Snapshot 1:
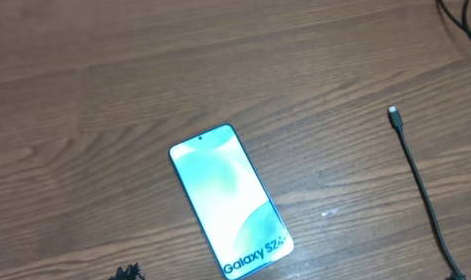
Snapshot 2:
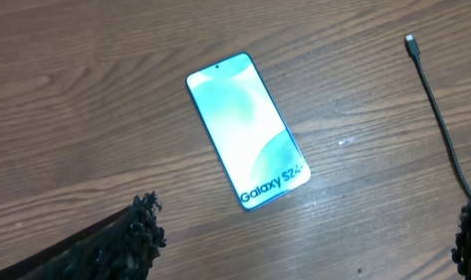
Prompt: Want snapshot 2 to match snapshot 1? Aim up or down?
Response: up

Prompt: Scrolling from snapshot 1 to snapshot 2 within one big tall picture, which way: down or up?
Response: down

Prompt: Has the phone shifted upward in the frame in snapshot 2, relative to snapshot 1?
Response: yes

